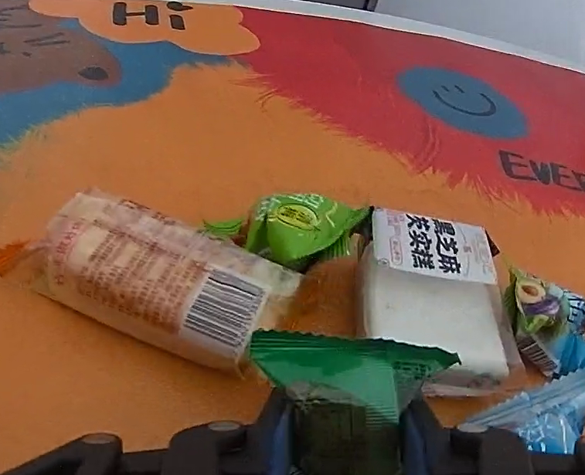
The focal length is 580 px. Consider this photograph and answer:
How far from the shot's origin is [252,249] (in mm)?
186

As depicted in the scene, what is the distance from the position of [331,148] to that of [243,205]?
0.066 metres

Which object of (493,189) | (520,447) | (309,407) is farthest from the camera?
(493,189)

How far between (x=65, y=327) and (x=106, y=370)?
0.82 inches

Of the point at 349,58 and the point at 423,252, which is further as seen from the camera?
the point at 349,58

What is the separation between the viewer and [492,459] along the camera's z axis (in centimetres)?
8.6

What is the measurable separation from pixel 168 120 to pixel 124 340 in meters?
0.126

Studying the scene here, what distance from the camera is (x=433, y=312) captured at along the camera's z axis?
0.178m

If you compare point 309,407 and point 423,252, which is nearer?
point 309,407

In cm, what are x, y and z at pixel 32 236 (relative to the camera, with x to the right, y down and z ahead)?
(-9.5, -0.1, 19.5)

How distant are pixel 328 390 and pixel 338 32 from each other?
1.058 feet

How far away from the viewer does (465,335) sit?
0.579 feet

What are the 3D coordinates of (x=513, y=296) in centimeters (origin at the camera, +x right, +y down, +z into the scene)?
(8.0, 2.1, 19.7)

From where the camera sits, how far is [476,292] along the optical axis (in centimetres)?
18.5

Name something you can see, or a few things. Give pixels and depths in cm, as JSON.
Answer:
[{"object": "dark green snack packet", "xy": [350, 406], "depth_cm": 12.3}, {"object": "white cake pack", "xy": [431, 283], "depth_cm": 18.4}, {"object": "light green packet", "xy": [300, 229], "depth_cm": 18.2}, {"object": "long biscuit pack", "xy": [161, 279], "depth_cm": 16.5}]

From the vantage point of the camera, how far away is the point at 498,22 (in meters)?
1.180

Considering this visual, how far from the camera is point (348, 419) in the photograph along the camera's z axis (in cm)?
12.3

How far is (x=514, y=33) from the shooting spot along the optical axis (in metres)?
1.126
